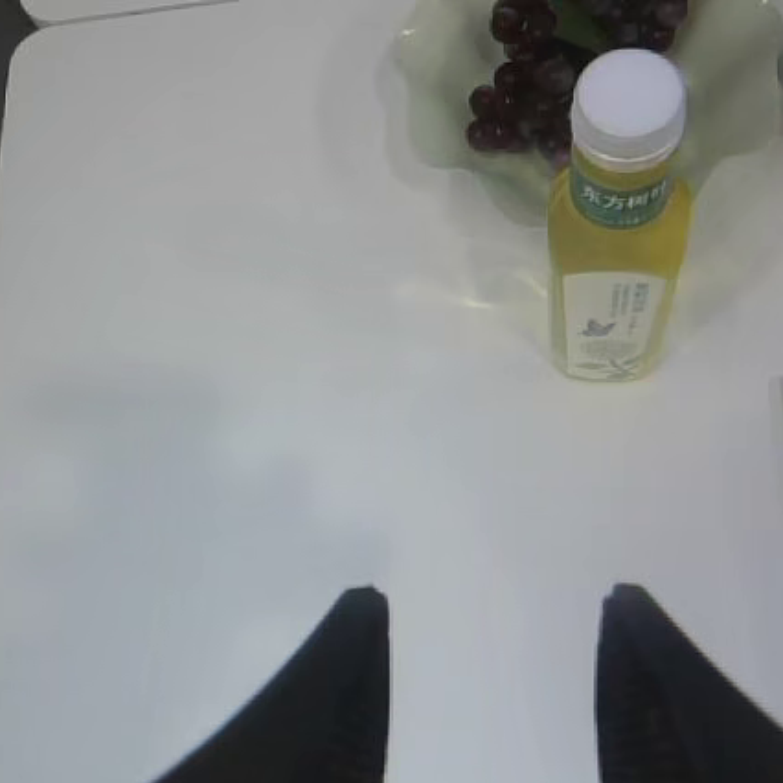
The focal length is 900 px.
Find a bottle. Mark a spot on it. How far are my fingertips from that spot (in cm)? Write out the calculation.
Where the fingertips would meet: pixel (491, 648), depth ≈ 12.0 cm
Bottle: pixel (618, 212), depth ≈ 35.6 cm
Ahead = object depth - fingertip depth = 35.6 - 12.0 = 23.6 cm
Right of the fingertips ≈ 5.4 cm
Down from the fingertips ≈ -11.0 cm
Total distance = √(ahead² + right² + down²) = √(23.6² + 5.4² + (-11.0)²) = 26.6 cm
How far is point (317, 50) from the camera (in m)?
0.598
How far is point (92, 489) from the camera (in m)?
0.503
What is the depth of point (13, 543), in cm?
49.6
